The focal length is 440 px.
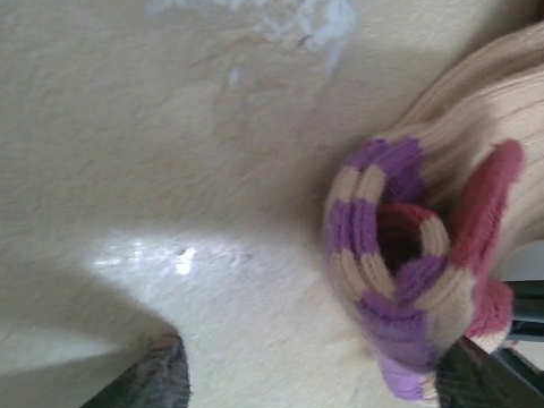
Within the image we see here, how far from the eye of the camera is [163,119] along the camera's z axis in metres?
0.08

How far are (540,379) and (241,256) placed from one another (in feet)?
0.40

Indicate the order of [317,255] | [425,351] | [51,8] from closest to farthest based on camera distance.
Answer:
1. [51,8]
2. [425,351]
3. [317,255]

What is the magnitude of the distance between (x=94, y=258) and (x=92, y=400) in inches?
0.91

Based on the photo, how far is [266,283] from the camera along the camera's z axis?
0.341 ft

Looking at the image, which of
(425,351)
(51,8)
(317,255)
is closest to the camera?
(51,8)

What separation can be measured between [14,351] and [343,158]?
7.4 centimetres

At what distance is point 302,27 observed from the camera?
0.267ft

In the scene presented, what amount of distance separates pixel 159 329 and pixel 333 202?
45 mm

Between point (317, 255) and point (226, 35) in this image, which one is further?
point (317, 255)

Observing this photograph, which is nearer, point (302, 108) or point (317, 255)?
point (302, 108)

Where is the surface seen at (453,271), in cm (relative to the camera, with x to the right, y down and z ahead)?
(3.5, 1.3, 8.3)

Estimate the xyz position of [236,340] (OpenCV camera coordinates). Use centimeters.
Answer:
(-0.8, 3.3, 10.6)

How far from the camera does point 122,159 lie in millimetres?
75

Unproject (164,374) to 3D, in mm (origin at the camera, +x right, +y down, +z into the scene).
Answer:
(-20, 31, 82)

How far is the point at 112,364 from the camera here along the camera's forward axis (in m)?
0.09

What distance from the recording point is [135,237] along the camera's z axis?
0.08 m

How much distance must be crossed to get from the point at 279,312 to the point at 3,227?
0.06 meters

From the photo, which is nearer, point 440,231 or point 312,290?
point 440,231

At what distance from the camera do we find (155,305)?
0.09 metres

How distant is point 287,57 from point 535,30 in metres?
0.06

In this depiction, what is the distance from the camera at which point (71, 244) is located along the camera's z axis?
76 millimetres

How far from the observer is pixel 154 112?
0.07 m
